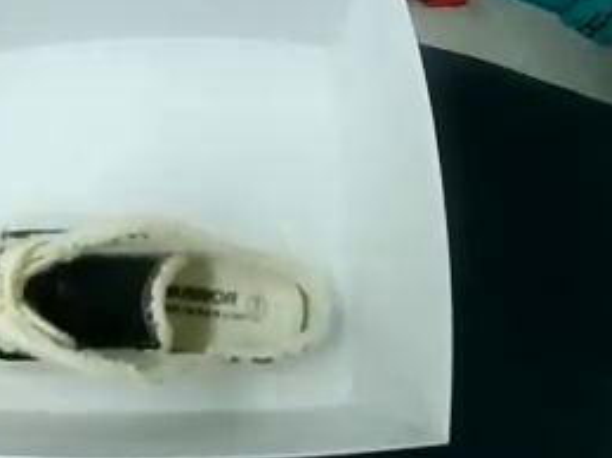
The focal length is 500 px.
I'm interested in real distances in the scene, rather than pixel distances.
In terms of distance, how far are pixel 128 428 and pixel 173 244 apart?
107 mm

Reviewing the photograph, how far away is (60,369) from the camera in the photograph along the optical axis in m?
0.298

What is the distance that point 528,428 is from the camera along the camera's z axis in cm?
38.4

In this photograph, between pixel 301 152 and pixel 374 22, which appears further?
pixel 301 152

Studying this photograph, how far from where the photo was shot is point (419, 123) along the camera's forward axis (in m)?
0.256

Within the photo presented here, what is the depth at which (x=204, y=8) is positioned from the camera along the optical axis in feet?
1.137

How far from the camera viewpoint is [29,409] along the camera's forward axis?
285 mm

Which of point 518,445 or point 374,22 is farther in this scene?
point 518,445

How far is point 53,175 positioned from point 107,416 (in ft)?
0.582

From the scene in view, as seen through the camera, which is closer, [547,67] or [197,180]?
[197,180]

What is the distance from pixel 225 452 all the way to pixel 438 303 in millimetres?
120

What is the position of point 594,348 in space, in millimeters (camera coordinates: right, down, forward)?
(289, 93, 422)

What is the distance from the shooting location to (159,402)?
0.311 meters

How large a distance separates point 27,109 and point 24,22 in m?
0.072

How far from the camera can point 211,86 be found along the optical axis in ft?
1.219

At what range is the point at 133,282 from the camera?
26.5 cm

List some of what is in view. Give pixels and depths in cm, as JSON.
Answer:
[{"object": "cream shoe", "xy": [135, 301], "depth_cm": 26.2}]

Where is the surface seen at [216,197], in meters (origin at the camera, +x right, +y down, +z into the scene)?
(-0.063, -0.023, 0.352)
